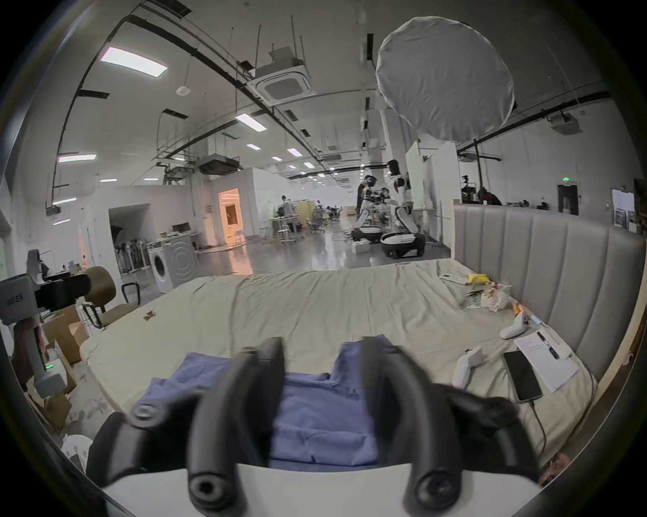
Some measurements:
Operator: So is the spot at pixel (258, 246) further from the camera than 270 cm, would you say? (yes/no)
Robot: Yes.
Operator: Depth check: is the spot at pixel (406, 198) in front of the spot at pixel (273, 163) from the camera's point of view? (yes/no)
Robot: Yes.
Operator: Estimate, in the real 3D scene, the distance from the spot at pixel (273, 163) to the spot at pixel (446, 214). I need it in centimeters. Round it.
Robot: Around 725 cm.
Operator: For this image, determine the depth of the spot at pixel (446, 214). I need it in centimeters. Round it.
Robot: Around 278 cm.
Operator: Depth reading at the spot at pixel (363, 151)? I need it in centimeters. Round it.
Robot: Around 717 cm.
